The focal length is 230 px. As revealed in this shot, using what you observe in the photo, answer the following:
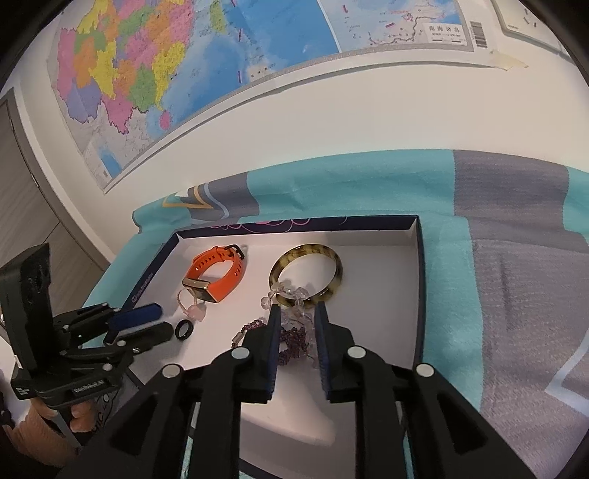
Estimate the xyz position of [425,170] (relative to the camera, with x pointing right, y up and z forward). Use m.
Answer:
(0.131, 0.085, 0.189)

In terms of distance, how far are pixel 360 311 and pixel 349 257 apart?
2.02 inches

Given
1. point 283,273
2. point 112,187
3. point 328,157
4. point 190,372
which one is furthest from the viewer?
point 112,187

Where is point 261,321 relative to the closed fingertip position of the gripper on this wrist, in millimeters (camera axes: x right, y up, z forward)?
(-28, -16, 42)

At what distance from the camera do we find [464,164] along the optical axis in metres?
0.17

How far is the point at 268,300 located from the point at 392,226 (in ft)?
0.38

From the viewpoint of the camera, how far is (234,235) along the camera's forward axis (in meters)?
0.24

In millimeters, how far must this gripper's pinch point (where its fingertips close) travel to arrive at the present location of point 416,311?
79

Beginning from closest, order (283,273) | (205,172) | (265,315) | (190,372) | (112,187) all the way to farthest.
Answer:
(190,372) → (265,315) → (283,273) → (205,172) → (112,187)

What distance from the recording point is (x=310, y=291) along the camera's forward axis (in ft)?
0.57

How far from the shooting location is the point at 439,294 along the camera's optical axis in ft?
0.43

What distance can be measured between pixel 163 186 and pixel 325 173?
1.147 feet

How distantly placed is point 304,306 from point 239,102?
24.2 cm

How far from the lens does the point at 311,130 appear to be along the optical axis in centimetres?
22.6

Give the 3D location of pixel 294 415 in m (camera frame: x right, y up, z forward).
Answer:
(-0.001, -0.099, 0.114)

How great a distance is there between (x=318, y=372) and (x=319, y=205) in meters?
0.19

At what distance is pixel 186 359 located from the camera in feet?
0.55

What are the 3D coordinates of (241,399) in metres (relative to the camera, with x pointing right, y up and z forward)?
(-0.019, -0.050, 0.065)

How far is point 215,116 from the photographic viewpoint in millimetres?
246

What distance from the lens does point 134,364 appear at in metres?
0.18

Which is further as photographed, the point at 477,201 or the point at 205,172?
the point at 205,172

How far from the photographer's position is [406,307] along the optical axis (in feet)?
0.45

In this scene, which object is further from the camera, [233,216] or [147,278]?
[233,216]

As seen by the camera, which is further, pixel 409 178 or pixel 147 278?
pixel 147 278

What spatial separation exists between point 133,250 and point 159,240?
10.1cm

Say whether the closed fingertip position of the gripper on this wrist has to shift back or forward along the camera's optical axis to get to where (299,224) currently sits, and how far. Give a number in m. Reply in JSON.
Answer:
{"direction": "forward", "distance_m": 0.070}

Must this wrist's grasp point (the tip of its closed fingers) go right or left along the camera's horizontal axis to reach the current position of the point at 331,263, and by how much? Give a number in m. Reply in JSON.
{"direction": "right", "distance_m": 0.029}
